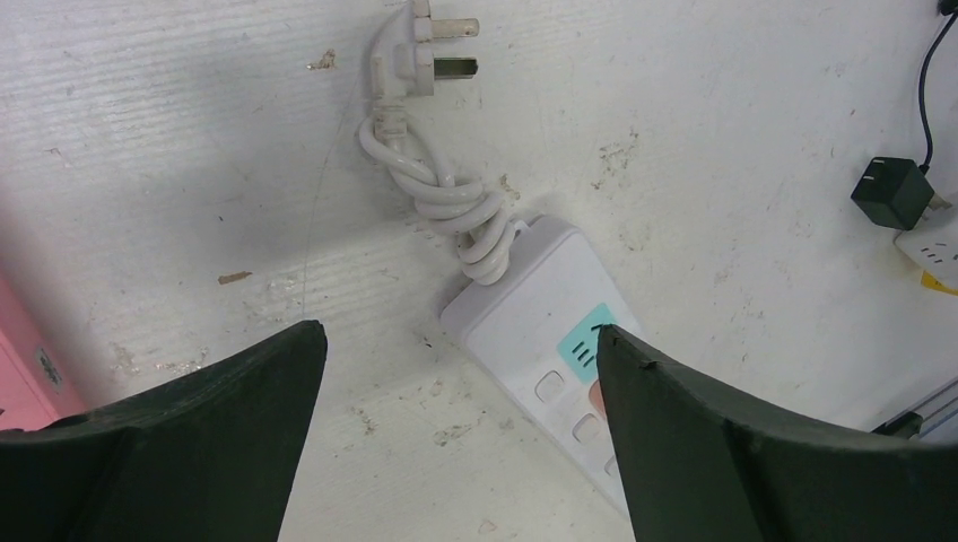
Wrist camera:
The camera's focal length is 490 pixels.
If your gaze crosses the photo side to side and lands on the black plug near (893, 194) later than the free teal socket, which edge is it heading toward, right or left?

right

If the image were flipped horizontally, which would be further left, the black plug or the free teal socket?

the black plug

